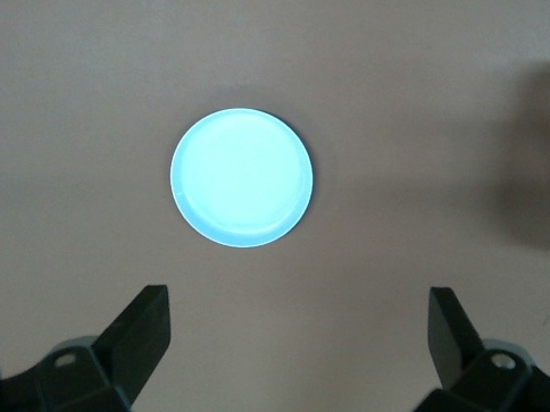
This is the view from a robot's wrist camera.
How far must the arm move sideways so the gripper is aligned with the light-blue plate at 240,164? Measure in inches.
4.1in to the left.
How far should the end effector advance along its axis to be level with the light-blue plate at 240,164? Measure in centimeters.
42.5cm along the approach axis.
